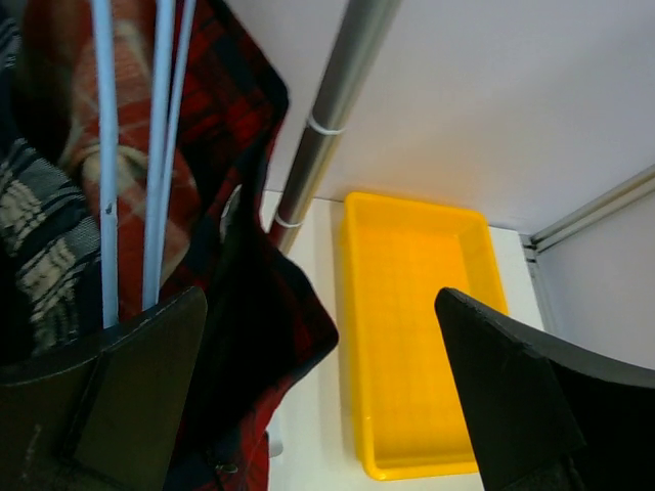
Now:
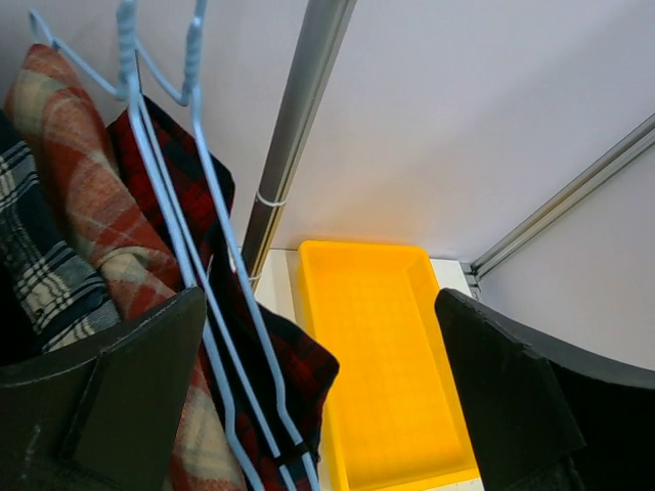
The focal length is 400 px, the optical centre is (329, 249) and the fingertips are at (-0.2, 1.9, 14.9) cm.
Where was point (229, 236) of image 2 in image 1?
[271, 168]
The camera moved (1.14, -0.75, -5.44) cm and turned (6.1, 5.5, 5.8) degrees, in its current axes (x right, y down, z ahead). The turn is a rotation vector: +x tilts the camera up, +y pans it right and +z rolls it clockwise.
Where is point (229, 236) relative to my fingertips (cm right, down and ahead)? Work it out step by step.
Match in image 1: (271, 168)
Lens distortion: small
Without the rotation = (271, 168) rotated by (-6.1, -5.5, -5.8) degrees = (226, 219)
Parallax in y = 219 - 236 = -17 px
Pixels from centre = 219 - 249 = -30 px
Depth = (focal length · move down - pixels from centre · move ahead) / parallax = (400 · (-0.75) - (-30) · (-5.44)) / (-17) = (-300 - 163.2) / (-17) = -463.2 / (-17) = 27.2 cm
Right of the camera = (x - centre x) · depth / focal length = (229 - 329) · 27.2 / 400 = -6.8 cm
Down from the camera = (y - centre y) · depth / focal length = (236 - 249) · 27.2 / 400 = -0.9 cm
Offset = (right, down, depth) - fingertips = (-6.8, -0.9, 27.2) - (-0.2, 1.9, 14.9) = (-6.6, -2.8, 12.3) cm
Between the fingers? no
